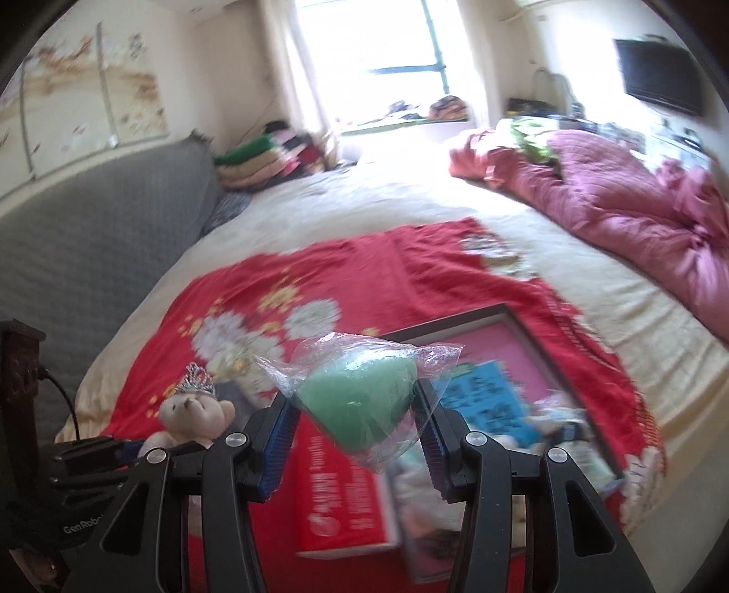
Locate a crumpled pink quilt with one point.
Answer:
[628,210]

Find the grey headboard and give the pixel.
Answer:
[82, 237]

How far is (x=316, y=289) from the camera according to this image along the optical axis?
0.572 metres

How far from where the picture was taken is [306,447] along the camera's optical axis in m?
0.215

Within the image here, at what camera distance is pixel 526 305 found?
38.8cm

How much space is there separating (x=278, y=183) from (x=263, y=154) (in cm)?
23.8

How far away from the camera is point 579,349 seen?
30.0 cm

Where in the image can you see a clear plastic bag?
[359,397]

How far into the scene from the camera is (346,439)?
0.089 meters

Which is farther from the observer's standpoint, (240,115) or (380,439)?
(240,115)

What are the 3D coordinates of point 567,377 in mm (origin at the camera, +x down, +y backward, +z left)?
(74, -252, -238)

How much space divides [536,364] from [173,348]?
2.164 feet

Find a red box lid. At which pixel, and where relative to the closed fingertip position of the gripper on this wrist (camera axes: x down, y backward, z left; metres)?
[337,492], offset (0.100, -0.053, 0.018)

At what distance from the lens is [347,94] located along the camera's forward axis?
103.15 inches

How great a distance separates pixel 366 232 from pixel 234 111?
8.330 feet

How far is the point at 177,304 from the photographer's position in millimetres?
625

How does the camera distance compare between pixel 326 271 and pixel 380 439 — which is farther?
pixel 326 271

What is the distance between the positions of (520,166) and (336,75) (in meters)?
3.016

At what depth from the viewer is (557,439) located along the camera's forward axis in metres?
0.175

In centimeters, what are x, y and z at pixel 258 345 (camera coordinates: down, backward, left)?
(5.8, -46.9, 17.7)

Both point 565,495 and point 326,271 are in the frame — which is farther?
point 326,271
